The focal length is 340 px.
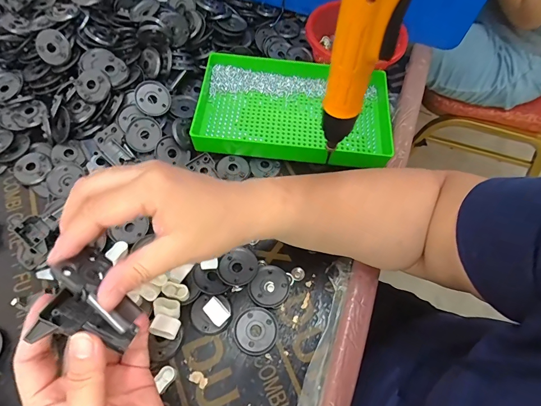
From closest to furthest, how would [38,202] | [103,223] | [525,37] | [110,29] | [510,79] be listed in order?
1. [103,223]
2. [38,202]
3. [110,29]
4. [525,37]
5. [510,79]

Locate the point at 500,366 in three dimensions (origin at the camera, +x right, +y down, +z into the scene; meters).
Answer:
(0.144, 0.102, 0.212)

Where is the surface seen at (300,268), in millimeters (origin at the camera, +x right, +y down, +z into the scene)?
(33, 72, 370)

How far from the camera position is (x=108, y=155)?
399 millimetres

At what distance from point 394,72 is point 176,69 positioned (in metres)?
0.322

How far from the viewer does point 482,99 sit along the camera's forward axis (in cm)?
85.3

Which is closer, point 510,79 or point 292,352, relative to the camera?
point 292,352

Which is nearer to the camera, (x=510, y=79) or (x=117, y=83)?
(x=117, y=83)

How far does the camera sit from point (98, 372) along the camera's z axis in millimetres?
217

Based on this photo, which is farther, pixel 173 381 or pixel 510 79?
pixel 510 79

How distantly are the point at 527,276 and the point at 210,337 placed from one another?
0.267 m

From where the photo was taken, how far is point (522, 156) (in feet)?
3.146

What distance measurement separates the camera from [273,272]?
0.362m

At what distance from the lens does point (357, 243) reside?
32.0 cm

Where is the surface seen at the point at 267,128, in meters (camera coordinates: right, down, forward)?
(-0.003, -0.098, 0.446)

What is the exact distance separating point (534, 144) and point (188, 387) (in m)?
1.056

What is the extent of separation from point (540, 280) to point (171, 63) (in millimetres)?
436

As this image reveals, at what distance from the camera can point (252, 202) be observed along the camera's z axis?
25.2 cm

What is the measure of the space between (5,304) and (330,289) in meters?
0.330

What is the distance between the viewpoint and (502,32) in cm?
72.0

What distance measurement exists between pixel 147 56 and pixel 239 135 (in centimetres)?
15.8

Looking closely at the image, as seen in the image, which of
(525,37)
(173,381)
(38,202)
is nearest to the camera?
(173,381)

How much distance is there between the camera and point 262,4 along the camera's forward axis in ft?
1.854
